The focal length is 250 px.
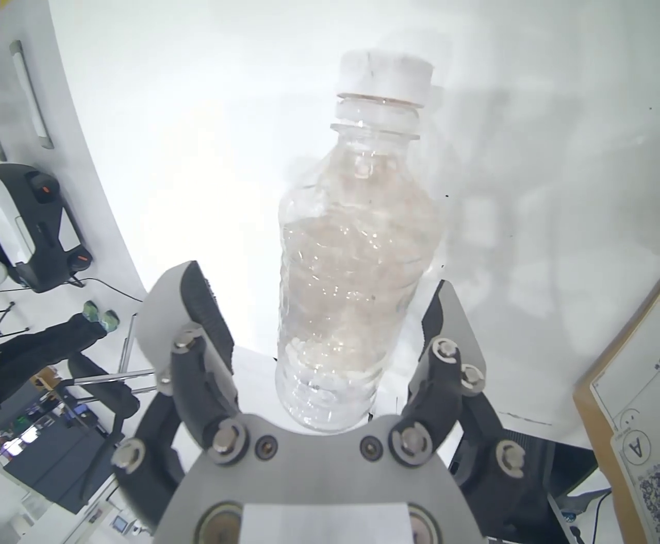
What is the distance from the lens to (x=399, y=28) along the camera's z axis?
93mm

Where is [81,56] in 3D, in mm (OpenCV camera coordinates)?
(-164, -150, 146)

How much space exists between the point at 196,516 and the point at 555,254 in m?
0.165

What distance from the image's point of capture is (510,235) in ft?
0.381

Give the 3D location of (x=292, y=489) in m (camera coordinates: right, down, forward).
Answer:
(-0.006, 0.046, 0.050)

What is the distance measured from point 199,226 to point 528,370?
0.807 feet

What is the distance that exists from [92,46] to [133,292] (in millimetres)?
1739

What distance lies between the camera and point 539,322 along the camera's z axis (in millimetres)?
131

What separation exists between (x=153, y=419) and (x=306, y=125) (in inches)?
5.47

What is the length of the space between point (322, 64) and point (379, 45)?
2.6 centimetres

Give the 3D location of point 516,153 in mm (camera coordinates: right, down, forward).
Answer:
(83, -52, 100)

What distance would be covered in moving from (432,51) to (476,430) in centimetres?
13.9

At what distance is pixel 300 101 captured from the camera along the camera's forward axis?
119 mm

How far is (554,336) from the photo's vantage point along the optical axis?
13.2 cm

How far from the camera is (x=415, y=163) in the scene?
0.116 meters

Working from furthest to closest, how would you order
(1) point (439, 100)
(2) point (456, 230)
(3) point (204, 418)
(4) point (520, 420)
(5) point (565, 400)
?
(4) point (520, 420), (5) point (565, 400), (2) point (456, 230), (1) point (439, 100), (3) point (204, 418)

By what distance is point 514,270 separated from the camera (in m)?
0.123

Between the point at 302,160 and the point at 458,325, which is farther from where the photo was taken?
the point at 302,160

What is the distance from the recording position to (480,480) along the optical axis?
0.061 meters

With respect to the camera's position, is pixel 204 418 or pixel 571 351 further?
pixel 571 351

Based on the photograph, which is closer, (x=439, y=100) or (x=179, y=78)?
(x=439, y=100)

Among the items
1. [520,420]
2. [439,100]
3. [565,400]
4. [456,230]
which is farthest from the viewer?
[520,420]

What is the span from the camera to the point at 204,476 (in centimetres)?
5.3
